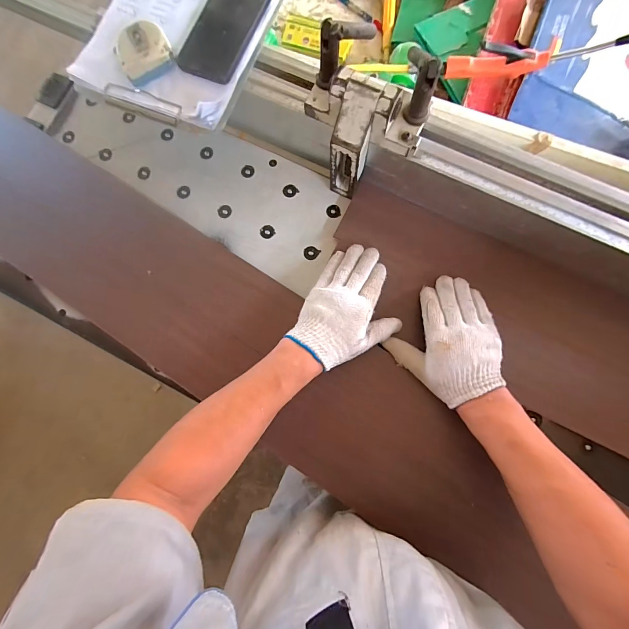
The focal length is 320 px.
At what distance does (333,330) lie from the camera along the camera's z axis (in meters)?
0.40

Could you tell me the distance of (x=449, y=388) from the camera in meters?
0.40

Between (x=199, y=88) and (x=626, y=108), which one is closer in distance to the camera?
(x=199, y=88)

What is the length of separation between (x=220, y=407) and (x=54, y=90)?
672 millimetres

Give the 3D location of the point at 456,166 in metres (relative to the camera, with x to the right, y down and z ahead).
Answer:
(0.178, -0.186, 0.404)

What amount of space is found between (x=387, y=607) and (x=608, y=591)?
0.19m

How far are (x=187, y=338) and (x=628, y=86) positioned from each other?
2.773 ft

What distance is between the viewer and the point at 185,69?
1.412 feet

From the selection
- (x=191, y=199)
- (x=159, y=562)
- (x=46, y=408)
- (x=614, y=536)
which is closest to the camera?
(x=159, y=562)

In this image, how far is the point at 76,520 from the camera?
247 mm

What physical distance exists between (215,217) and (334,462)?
0.41m

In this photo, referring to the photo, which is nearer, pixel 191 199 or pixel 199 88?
pixel 199 88

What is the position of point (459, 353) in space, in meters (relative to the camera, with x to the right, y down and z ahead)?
(0.176, 0.047, 0.389)

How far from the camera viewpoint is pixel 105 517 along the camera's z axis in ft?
0.82

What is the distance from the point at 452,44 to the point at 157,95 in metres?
0.51

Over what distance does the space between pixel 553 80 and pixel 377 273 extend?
44.5 cm

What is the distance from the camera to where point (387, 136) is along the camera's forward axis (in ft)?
1.28

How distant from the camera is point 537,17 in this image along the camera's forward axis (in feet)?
1.77

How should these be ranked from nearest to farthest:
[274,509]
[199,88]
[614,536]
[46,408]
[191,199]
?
[614,536] → [199,88] → [274,509] → [191,199] → [46,408]

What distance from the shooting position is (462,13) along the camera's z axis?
0.58 meters

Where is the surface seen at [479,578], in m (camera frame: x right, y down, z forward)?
(0.198, 0.316, 0.385)

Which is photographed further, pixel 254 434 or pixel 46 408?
pixel 46 408

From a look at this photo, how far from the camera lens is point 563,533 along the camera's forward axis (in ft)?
1.00
